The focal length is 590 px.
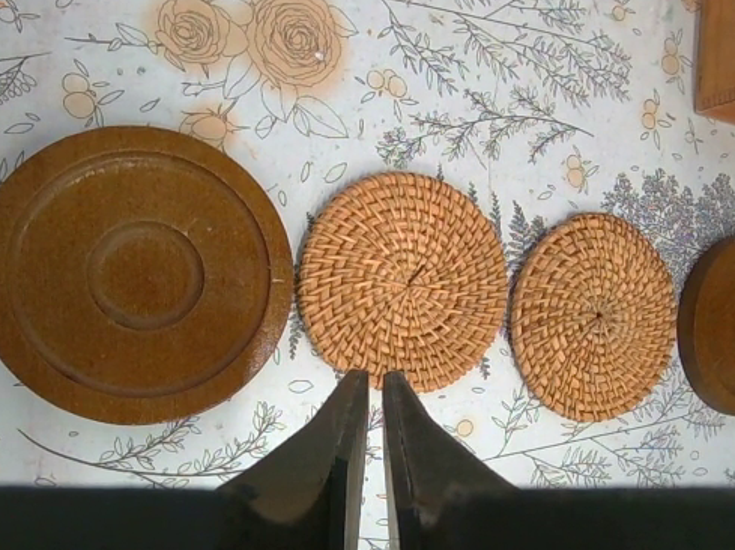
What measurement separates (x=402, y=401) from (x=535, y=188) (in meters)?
0.201

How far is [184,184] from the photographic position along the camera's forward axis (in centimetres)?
22.3

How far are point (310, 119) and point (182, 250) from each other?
0.253 ft

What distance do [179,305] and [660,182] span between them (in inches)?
10.22

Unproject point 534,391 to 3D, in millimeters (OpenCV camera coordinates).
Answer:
(82, 57, 281)

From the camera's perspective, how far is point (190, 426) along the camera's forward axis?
0.229 m

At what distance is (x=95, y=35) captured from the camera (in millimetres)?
223

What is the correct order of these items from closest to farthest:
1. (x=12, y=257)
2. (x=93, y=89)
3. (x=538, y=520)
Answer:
(x=538, y=520)
(x=12, y=257)
(x=93, y=89)

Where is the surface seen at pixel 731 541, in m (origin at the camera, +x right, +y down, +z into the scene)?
(0.021, 0.015, 0.031)

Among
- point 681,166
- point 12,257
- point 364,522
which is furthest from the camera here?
point 681,166

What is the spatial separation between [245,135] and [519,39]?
0.145 meters

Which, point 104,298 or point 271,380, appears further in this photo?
point 271,380

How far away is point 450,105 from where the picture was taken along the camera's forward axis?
0.899 feet

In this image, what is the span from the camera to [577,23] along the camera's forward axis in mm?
302

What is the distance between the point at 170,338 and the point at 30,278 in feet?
0.166

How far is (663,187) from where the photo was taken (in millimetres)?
320

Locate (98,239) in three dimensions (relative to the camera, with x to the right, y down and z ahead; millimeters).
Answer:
(-96, -12, 213)

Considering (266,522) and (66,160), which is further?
(66,160)

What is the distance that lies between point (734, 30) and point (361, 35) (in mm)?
208

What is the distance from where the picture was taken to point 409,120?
0.875 ft

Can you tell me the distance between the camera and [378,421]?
0.840 feet

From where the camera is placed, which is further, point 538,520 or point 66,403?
point 66,403

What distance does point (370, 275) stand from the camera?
0.826 feet
